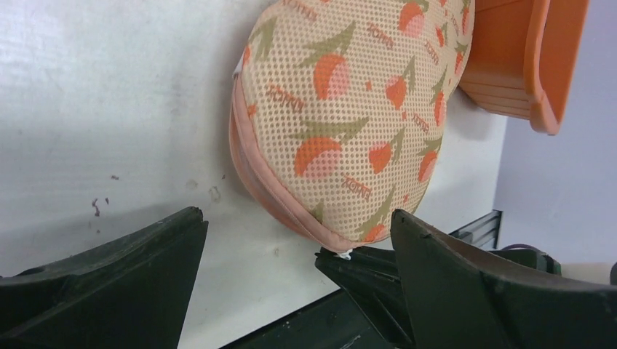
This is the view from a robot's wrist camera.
Looking at this photo, what's the depth of the point at (175, 178) (meters)?
0.173 m
Looking at this photo, what's the depth of the point at (377, 230) (meters)?
0.197 m
Looking at this photo, what's the depth of the point at (263, 41) (meters)?
0.155 m
Looking at this photo, what's the depth of the point at (289, 291) (meters)?
0.255 m
Looking at this photo, what's the depth of the point at (55, 153) (meters)?
0.133 m
Looking at this photo, what's the depth of the point at (535, 38) (meters)?
0.277 m
